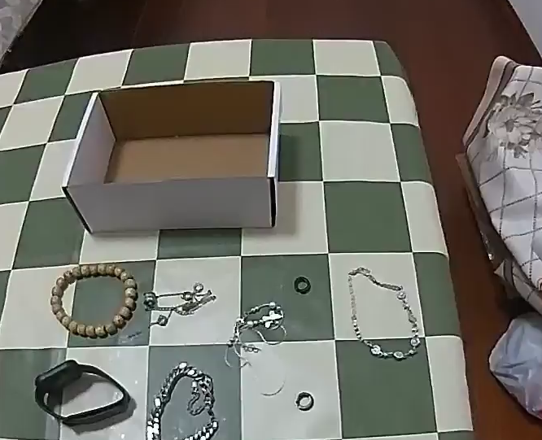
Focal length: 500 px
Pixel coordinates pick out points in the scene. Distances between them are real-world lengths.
As the crow flies, the spot at pixel (469, 25) to the spot at pixel (321, 302) is 134 cm.
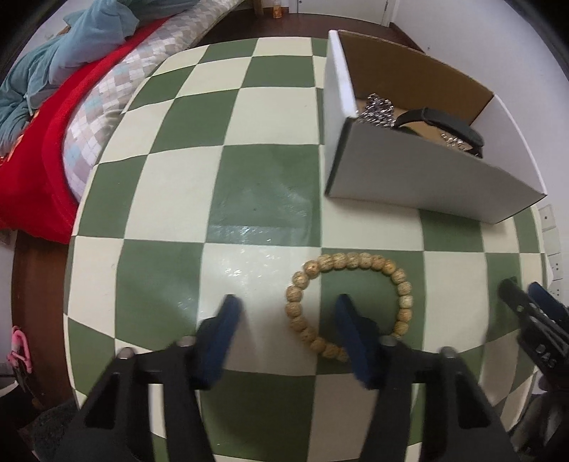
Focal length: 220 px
As the crow flies, the spot at pixel (279, 258) to the spot at pixel (178, 233) is 7 cm.
